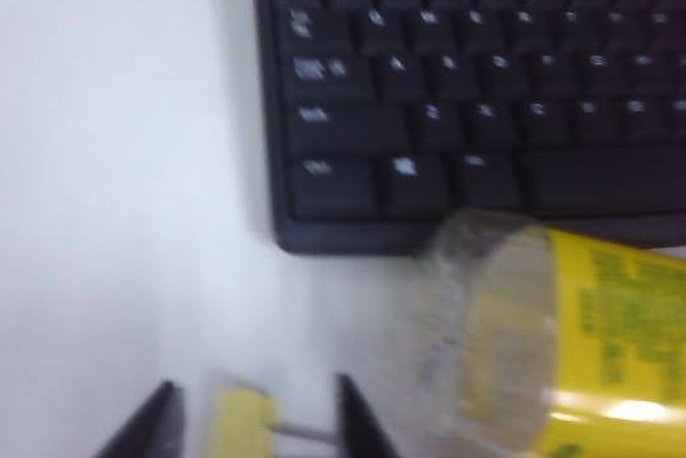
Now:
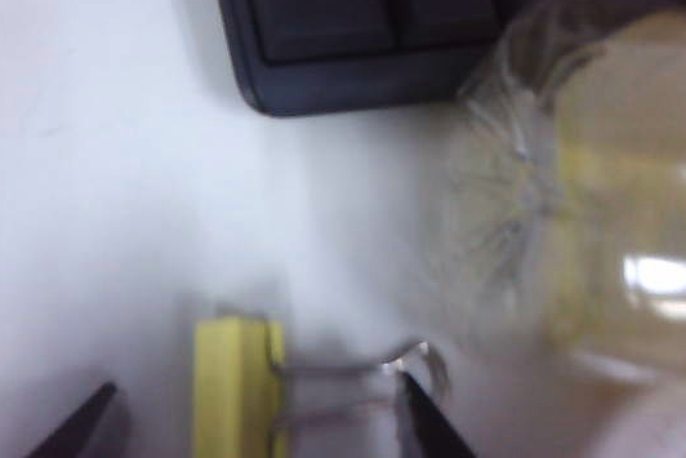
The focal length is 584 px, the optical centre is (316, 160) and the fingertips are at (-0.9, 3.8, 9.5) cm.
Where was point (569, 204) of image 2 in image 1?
[464, 342]
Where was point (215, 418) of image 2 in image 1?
[225, 454]
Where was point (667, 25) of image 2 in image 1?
[530, 235]
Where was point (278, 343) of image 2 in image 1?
[273, 411]
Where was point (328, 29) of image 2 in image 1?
[336, 201]
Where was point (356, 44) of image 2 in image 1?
[353, 213]
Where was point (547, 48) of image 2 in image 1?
[459, 241]
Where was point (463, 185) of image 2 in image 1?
[414, 316]
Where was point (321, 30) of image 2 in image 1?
[331, 201]
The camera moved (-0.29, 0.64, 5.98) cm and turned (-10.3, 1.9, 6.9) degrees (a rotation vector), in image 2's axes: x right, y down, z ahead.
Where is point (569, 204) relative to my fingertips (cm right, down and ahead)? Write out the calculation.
Match in image 1: (464, 342)
Lens distortion: small
With the camera's turn undone = (464, 342) rotated by (10.3, -1.9, -6.9) degrees = (452, 214)
Shift in x = 452 - 569 = -117 px
Pixels from centre = 452 - 316 = 136 px
Depth = (focal length * move right - pixels from centre * move ahead) / shift = (584 * (-0.29) - 136 * 5.98) / (-117) = (-169.36 - 813.28) / (-117) = -982.64 / (-117) = 8.4 cm
Right of the camera = (x - centre x) * depth / focal length = (569 - 316) * 8.4 / 584 = 3.6 cm
Down from the camera = (y - centre y) * depth / focal length = (204 - 160) * 8.4 / 584 = 0.6 cm
Offset = (right, down, depth) - fingertips = (3.6, 0.6, 8.4) - (-0.9, 3.8, 9.5) = (4.5, -3.2, -1.1) cm
If I closed now, would that point be between the fingertips? no
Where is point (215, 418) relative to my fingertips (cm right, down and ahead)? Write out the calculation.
Match in image 1: (225, 454)
Lens distortion: small
With the camera's turn undone = (225, 454) rotated by (10.3, -1.9, -6.9) degrees = (240, 342)
Shift in y = 342 - 418 = -76 px
Pixels from centre = 342 - 160 = 182 px
Depth = (focal length * move down - pixels from centre * move ahead) / shift = (584 * 0.64 - 182 * 5.98) / (-76) = (373.76 - 1088.36) / (-76) = -714.6 / (-76) = 9.4 cm
Right of the camera = (x - centre x) * depth / focal length = (215 - 316) * 9.4 / 584 = -1.6 cm
Down from the camera = (y - centre y) * depth / focal length = (418 - 160) * 9.4 / 584 = 4.2 cm
Offset = (right, down, depth) - fingertips = (-1.6, 4.2, 9.4) - (-0.9, 3.8, 9.5) = (-0.7, 0.4, -0.1) cm
If I closed now, would that point be between the fingertips? yes
